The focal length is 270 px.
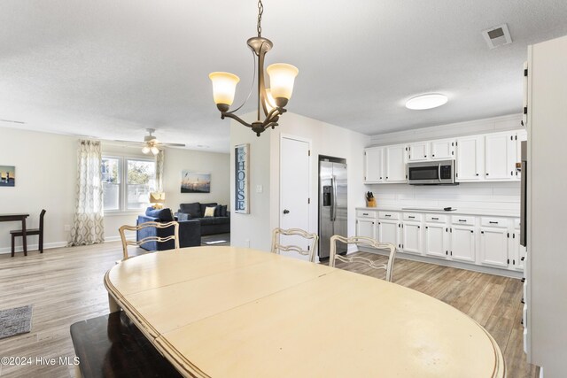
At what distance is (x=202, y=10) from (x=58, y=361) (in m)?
2.70

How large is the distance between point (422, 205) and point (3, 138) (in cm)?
827

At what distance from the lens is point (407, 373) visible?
0.68 meters

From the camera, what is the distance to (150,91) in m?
3.34

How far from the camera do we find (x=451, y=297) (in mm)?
3145

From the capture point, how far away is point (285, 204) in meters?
4.08

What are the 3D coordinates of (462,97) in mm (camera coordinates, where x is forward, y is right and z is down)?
(3502, 2298, -1175)

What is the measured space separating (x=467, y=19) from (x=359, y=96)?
5.29 feet

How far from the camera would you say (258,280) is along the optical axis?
140cm

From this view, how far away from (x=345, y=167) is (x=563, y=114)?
3.58m

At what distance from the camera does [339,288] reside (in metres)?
1.30

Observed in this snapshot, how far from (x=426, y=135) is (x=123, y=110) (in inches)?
206

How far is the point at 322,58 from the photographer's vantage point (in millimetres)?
2486

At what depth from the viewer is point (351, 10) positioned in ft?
5.98

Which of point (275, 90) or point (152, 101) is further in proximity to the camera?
point (152, 101)

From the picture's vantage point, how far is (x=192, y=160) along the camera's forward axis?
26.7ft

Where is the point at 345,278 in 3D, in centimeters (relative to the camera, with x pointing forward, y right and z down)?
(145, 33, 48)

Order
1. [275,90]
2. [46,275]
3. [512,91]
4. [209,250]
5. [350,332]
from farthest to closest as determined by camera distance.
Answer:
1. [46,275]
2. [512,91]
3. [209,250]
4. [275,90]
5. [350,332]

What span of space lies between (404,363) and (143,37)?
2.64 meters

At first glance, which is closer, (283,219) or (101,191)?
(283,219)

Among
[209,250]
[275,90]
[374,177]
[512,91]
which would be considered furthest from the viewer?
[374,177]

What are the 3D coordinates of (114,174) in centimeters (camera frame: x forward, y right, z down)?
(684, -425, -36)

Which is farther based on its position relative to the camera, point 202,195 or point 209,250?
point 202,195
